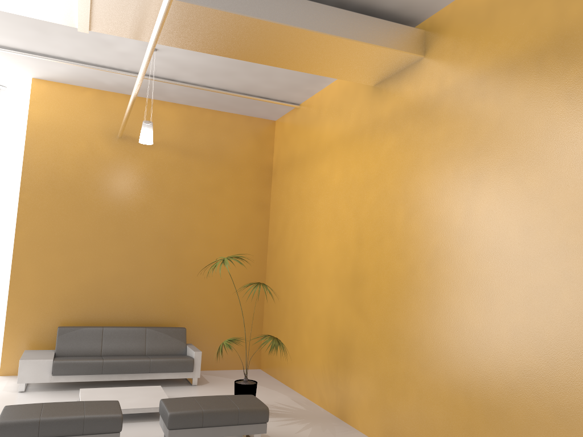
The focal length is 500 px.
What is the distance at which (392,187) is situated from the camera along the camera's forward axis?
5612 millimetres

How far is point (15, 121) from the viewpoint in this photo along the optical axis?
7964mm

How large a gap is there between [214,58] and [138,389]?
14.5 ft

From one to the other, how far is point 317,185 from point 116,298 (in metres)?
3.69

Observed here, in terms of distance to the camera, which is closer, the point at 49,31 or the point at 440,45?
the point at 440,45

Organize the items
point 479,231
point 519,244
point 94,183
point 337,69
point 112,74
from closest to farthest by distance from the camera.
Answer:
point 519,244 < point 479,231 < point 337,69 < point 112,74 < point 94,183

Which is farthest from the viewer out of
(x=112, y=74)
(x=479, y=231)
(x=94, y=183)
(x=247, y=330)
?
(x=247, y=330)

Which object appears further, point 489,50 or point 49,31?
point 49,31

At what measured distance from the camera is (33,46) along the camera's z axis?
21.6 feet

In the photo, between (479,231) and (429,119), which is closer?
(479,231)

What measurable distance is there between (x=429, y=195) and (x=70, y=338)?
5.54 metres

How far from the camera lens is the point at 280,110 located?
343 inches

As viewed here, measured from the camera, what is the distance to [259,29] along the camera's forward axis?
15.7 feet

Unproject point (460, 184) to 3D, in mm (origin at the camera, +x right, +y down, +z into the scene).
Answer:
(1541, -315, 4610)

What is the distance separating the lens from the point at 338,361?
20.9 ft

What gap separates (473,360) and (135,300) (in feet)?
18.5

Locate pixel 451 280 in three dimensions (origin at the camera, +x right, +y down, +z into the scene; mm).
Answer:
(1459, 567, 4596)

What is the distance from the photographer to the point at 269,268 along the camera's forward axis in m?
8.96

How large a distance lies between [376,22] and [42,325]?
636 centimetres

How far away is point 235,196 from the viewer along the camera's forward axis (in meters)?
8.94

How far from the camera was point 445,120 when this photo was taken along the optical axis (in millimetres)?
4882

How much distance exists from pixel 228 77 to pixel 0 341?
5.13 m

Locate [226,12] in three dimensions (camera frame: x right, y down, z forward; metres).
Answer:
(-0.58, -1.83, 4.48)
